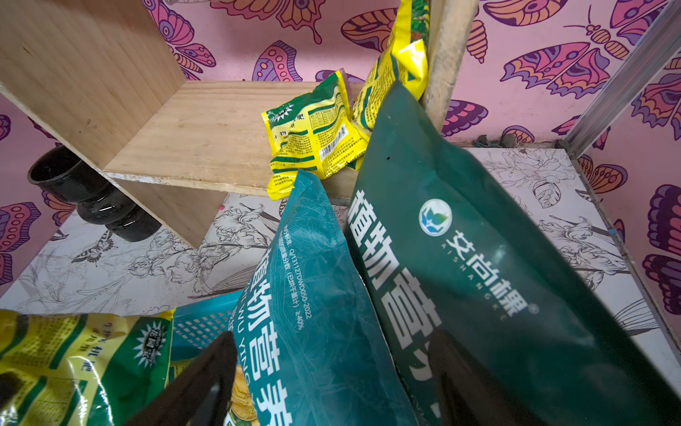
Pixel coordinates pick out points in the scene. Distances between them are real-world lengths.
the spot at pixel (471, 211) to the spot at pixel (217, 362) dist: 12.1 cm
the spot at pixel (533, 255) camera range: 9.2 cm
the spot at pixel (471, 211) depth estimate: 11.6 cm
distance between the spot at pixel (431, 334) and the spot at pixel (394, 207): 7.2 cm
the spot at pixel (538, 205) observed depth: 44.6 cm
